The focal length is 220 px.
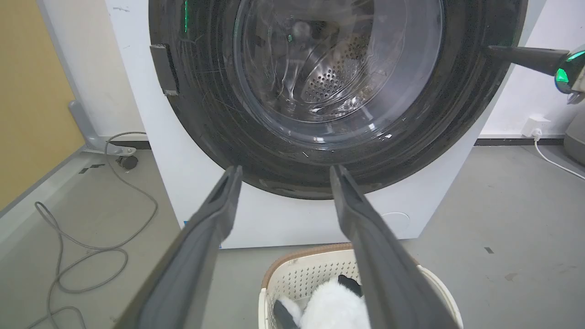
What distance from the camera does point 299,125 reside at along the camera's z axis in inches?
16.23

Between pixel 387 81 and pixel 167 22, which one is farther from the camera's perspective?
pixel 387 81

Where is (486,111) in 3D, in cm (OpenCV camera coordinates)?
(35.0, -8.7, 38.7)

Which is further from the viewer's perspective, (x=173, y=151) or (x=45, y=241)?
(x=45, y=241)

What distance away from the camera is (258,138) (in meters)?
0.370

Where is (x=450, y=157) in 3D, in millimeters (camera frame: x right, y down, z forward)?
(324, -5, 446)

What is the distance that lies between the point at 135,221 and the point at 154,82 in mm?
532

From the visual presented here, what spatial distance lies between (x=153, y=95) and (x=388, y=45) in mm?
369

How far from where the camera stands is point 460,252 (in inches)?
23.95

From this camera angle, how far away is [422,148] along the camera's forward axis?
0.387 m

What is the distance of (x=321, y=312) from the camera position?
37.7 centimetres

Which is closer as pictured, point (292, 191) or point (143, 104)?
point (143, 104)

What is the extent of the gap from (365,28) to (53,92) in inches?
38.38

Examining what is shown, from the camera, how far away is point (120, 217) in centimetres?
67.5

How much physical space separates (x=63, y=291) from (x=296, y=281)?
0.546 m

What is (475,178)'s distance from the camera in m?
0.871

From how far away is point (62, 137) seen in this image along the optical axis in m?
0.747

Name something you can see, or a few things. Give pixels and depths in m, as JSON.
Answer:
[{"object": "washing machine door", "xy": [205, 114], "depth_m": 0.323}]
